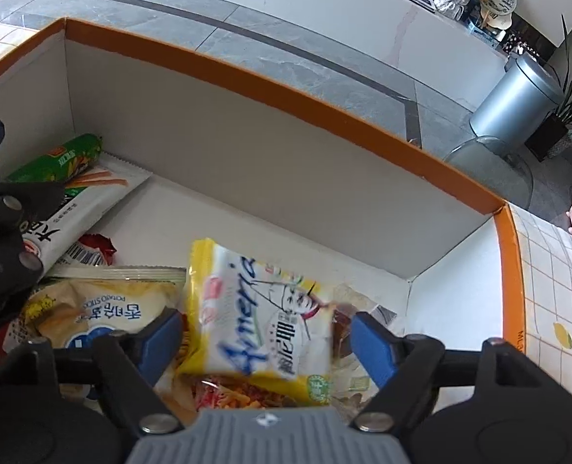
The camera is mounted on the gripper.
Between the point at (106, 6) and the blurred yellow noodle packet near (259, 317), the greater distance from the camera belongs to the point at (106, 6).
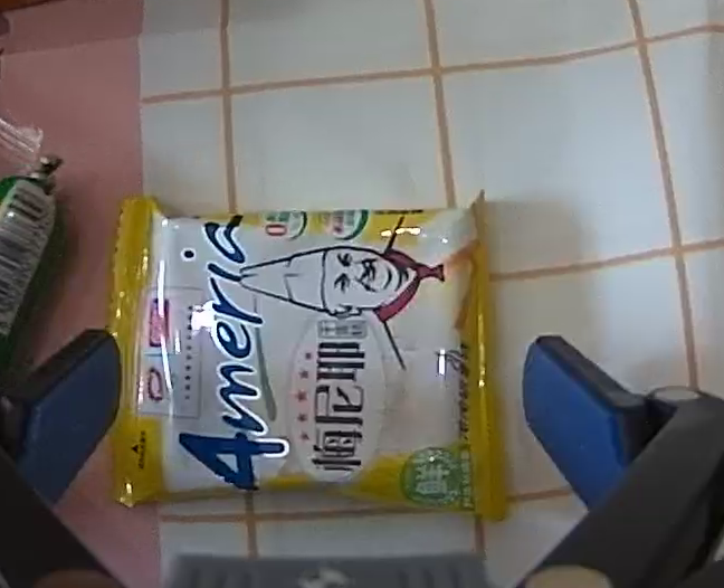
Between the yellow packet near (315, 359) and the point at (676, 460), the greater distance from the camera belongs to the yellow packet near (315, 359).
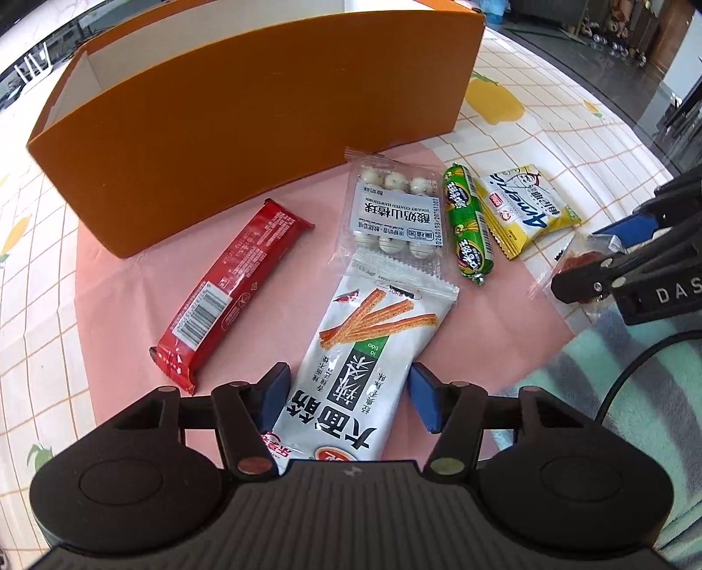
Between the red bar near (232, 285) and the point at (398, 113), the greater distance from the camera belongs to the point at (398, 113).
